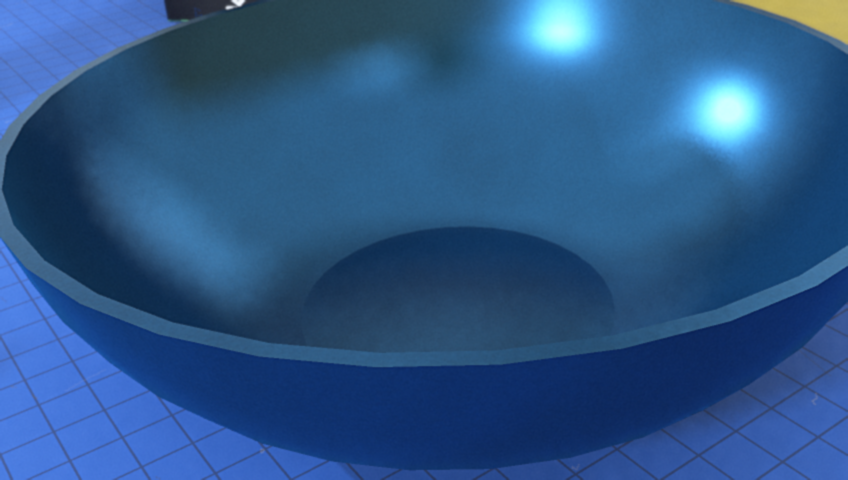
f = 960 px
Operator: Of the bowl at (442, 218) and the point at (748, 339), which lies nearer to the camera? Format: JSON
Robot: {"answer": "point at (748, 339)"}
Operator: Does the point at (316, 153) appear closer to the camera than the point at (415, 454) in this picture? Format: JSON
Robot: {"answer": false}
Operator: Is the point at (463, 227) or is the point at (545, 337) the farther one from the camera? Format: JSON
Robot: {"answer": "point at (463, 227)"}
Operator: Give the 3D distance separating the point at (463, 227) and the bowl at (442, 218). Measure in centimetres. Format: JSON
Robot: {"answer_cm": 0.7}
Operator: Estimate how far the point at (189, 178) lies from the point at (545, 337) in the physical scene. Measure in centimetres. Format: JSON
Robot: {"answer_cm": 10.0}
